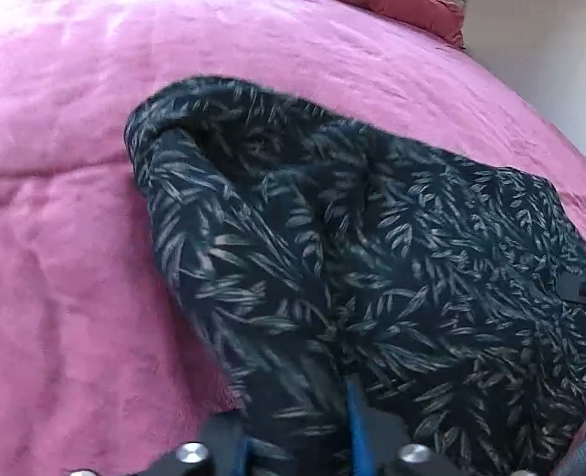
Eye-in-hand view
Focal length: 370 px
- Tell me if the point at x=449, y=397 is beyond 2.9 in from the camera.
= Yes.
- Guess how far the point at x=295, y=23 is from the lens. [inches] Digits only.
= 20.3
- Straight-line distance, the point at x=449, y=397 to the point at x=410, y=375 in inches? Digits only.
= 0.7
- What's the extra depth of the point at x=167, y=13 beyond the point at x=53, y=235 in inches? Digits only.
= 9.8
- Tell me how far into the scene the point at x=279, y=260 sits, measured from the camera. [inches] Digits only.
= 4.8
- How far is the point at x=410, y=375 from where the picture was taken in inches? Digits only.
= 5.0
- Find the depth of the point at x=54, y=98. [inches] Digits only.
= 8.3
- Please estimate how far the point at x=167, y=13 lies from the point at x=295, y=23. [inches] Digits only.
= 8.2
